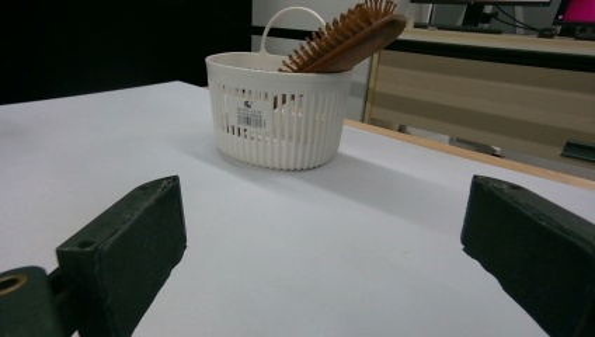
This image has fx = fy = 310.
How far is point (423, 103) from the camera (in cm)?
137.3
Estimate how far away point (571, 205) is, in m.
0.286
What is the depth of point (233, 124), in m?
0.309
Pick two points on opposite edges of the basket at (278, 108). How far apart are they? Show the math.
Physical span ≈ 14.5 cm
Edges: (210, 99), (349, 81)
Span in the image = √((349 − 210)² + (99 − 81)²) = 140 px
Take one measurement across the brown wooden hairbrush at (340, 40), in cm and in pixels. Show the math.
Physical span ≈ 4.2 cm
Edges: (330, 24), (355, 63)
Span in the image = √((355 − 330)² + (63 − 24)²) = 46 px
